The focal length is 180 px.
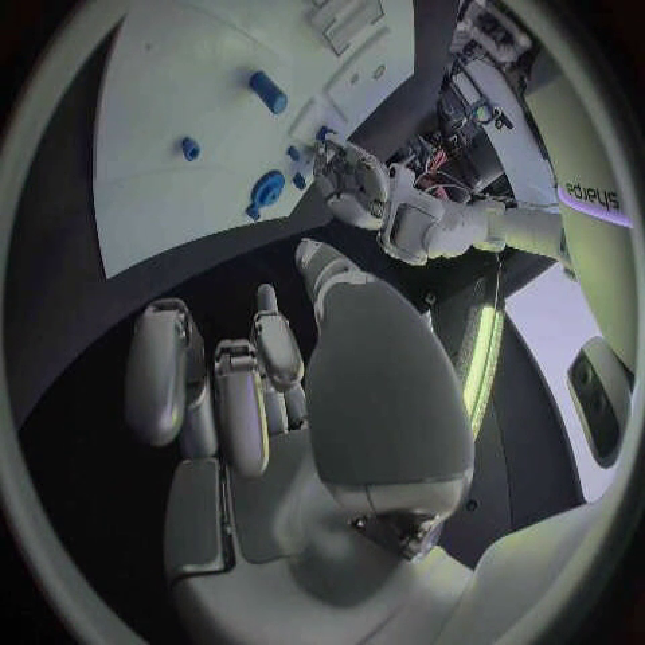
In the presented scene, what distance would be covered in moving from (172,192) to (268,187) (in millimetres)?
150

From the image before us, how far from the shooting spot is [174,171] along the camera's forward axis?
0.372 feet

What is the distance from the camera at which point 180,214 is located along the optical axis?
0.166 metres

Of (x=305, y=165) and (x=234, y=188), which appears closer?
(x=234, y=188)

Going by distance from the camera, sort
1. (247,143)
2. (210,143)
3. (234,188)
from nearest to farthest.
1. (210,143)
2. (247,143)
3. (234,188)

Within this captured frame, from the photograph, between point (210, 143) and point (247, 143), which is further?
point (247, 143)

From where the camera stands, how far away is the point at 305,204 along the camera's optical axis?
452mm

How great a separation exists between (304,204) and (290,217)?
1.74 inches

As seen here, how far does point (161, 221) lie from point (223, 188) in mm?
85

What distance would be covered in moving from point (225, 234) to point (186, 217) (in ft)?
0.368

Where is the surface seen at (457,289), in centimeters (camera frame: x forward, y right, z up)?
(201.2, 188.7, 34.2)

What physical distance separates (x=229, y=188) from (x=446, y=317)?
2.569 m

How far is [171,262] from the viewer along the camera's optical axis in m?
0.219

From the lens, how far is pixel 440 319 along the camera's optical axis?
210.8cm

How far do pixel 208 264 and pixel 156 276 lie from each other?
120 millimetres

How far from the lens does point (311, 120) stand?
0.186 metres

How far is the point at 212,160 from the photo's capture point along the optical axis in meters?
0.144

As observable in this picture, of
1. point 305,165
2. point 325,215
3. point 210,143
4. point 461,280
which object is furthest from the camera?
point 461,280

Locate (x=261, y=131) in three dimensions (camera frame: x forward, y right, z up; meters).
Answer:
(0.158, -0.064, 0.174)

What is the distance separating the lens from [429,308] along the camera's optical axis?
2324 millimetres

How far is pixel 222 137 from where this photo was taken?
0.419ft

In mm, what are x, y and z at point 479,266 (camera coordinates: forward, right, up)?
(1766, 2094, 567)

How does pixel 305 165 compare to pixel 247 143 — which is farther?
pixel 305 165
